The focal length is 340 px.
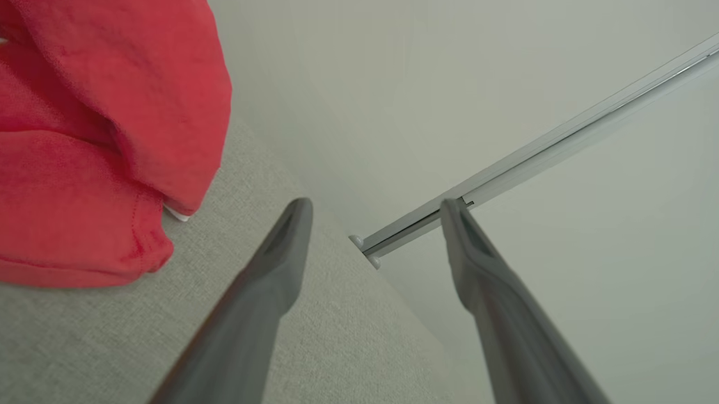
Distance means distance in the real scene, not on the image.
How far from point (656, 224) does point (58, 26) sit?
0.964 meters

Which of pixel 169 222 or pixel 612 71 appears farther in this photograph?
pixel 612 71

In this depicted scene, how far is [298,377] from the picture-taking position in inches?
10.29

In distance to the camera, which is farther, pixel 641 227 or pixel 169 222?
pixel 641 227

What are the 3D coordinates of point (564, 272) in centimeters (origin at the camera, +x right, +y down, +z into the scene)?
(48.6, 16.9, 77.7)

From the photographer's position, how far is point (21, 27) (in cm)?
14.8

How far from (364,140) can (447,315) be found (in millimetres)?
502

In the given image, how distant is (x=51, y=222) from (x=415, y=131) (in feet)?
1.913

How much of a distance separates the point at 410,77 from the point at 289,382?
537 mm

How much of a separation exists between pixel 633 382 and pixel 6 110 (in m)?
1.330

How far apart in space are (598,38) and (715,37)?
8.44 inches

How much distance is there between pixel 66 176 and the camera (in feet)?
0.555

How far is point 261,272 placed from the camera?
0.258 ft

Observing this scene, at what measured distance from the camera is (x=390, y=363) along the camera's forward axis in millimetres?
376

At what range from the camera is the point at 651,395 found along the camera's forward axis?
3.047 ft

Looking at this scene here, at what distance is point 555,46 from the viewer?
22.48 inches

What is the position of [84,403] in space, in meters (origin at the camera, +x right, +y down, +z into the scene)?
(-0.123, 0.090, 0.159)

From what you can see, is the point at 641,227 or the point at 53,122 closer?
the point at 53,122

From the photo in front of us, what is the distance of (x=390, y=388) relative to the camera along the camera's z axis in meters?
0.350

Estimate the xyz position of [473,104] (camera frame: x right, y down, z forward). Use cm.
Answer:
(21.9, -18.7, 63.1)

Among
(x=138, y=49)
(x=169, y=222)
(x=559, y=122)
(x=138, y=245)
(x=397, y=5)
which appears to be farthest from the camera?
(x=559, y=122)

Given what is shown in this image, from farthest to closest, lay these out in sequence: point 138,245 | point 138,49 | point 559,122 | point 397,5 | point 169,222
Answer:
point 559,122 > point 397,5 > point 169,222 > point 138,245 > point 138,49

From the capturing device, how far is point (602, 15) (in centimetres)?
54.1
